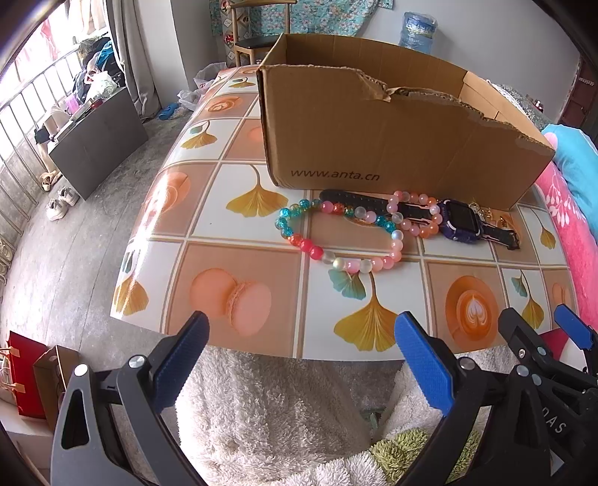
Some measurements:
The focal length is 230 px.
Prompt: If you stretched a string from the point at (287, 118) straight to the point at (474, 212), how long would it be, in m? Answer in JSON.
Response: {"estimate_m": 0.194}

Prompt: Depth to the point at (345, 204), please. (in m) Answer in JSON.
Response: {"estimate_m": 0.189}

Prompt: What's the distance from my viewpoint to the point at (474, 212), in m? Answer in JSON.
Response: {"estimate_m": 0.177}

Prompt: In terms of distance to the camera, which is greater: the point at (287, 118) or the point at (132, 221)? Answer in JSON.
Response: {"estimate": "point at (132, 221)"}

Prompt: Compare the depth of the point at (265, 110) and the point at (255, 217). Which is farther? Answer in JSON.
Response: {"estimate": "point at (255, 217)"}

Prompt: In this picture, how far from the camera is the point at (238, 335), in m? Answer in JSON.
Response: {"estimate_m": 0.140}

